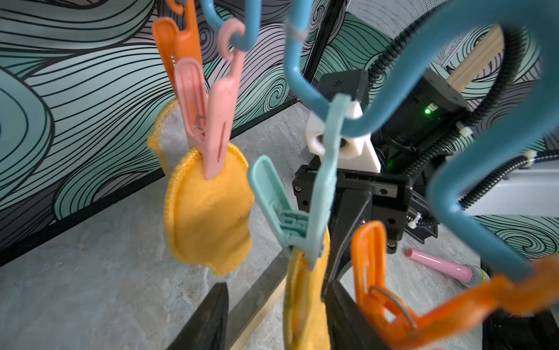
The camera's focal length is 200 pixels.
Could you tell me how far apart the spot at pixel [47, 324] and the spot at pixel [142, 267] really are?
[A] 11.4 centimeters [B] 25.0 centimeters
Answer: [A]
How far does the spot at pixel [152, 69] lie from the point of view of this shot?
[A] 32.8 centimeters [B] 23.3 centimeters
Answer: [A]
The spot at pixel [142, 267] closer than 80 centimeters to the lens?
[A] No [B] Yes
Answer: [B]
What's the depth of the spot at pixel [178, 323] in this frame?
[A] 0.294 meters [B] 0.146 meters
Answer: [A]
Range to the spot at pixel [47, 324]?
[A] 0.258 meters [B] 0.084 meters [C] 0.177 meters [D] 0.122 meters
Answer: [A]
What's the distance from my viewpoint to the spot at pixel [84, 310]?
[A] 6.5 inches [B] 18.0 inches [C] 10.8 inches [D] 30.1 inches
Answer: [C]
